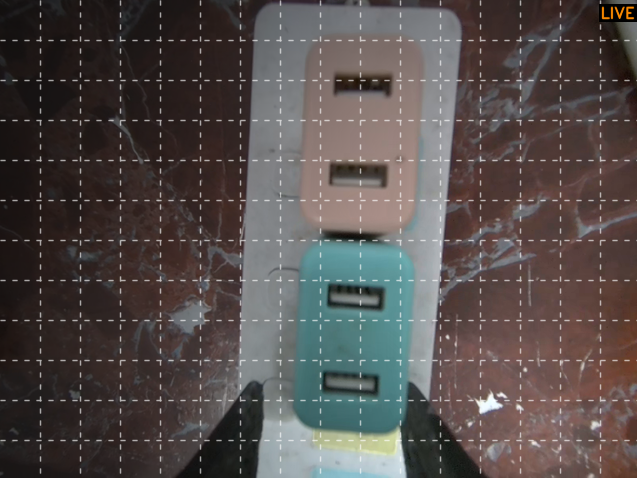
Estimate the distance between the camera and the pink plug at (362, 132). 58 mm
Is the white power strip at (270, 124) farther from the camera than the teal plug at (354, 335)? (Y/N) Y
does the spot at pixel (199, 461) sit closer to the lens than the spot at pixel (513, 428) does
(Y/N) Y
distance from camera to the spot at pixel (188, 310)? 143 mm
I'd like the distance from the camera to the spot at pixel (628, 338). 125 mm
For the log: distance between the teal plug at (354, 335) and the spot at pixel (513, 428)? 135 mm
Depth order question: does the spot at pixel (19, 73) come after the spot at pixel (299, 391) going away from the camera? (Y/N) Y
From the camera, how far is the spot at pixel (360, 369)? 58 mm
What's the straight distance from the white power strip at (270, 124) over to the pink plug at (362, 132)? 58 mm
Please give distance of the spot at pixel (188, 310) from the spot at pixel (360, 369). 115 mm
